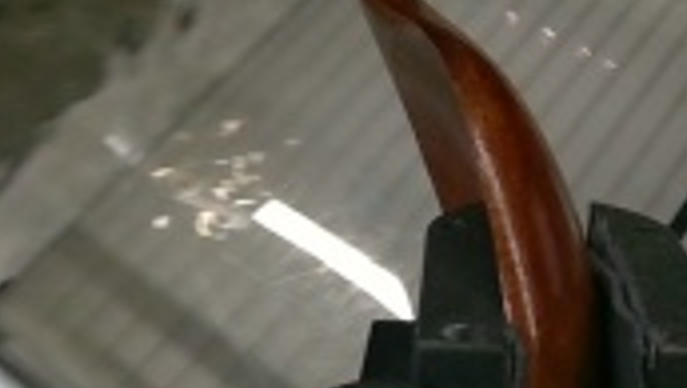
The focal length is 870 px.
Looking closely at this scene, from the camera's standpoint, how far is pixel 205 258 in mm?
239

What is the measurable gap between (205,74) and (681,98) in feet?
0.46

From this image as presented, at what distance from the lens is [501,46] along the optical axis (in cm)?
26.2

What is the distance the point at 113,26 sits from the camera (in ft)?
0.80

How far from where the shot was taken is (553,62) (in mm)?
256

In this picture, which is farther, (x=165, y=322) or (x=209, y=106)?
(x=209, y=106)

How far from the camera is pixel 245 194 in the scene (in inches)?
9.75

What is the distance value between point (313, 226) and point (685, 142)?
0.10 meters

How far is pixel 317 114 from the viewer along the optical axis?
0.26 metres

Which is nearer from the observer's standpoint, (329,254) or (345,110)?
(329,254)

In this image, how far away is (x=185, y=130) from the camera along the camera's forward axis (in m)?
0.26

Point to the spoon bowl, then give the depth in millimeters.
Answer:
[517,266], 81 millimeters

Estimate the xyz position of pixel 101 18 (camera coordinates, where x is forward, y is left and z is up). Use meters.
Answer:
(0.240, 0.063, 0.046)

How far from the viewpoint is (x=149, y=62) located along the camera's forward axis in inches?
9.99

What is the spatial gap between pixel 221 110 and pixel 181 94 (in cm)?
1.2

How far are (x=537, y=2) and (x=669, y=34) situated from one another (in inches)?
1.67

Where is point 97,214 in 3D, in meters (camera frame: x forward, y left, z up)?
(0.252, 0.067, -0.006)
